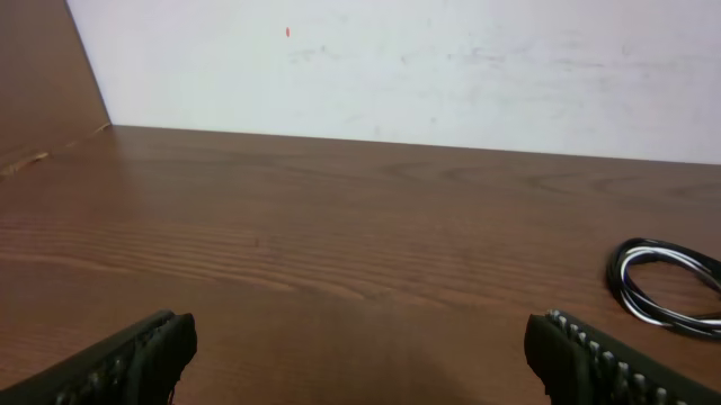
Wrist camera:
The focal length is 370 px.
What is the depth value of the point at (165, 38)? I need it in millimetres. 574
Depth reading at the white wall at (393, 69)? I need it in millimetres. 555
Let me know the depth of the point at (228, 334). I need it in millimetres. 288
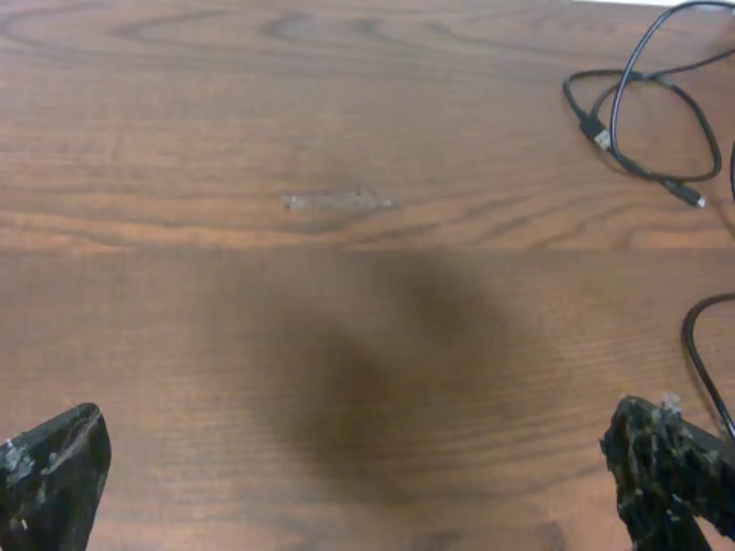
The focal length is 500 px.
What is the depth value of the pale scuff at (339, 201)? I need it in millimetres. 373
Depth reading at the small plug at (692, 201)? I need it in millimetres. 419
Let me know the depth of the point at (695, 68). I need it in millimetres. 533
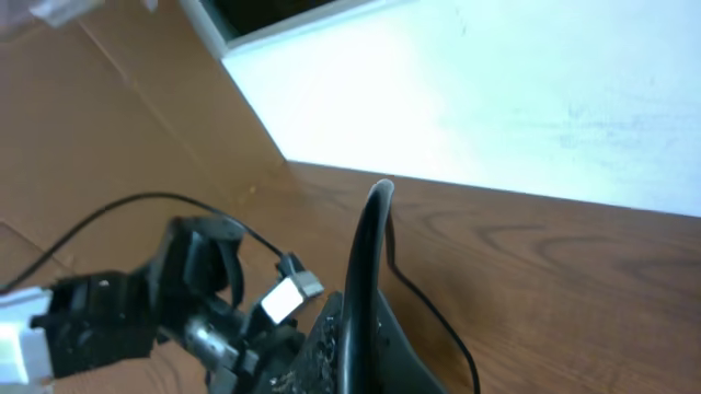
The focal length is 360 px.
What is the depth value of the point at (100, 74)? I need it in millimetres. 796
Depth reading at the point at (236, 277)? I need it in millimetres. 346
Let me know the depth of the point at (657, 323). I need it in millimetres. 390
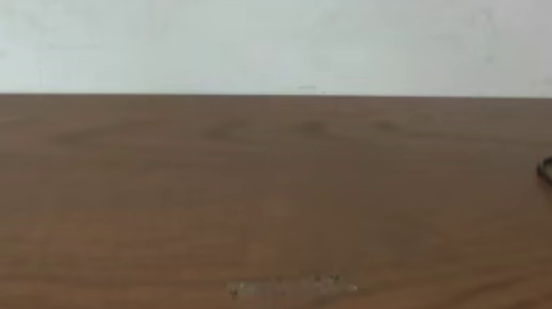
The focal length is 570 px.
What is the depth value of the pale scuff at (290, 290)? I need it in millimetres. 355
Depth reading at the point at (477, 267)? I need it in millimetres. 386
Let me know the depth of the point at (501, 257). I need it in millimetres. 397
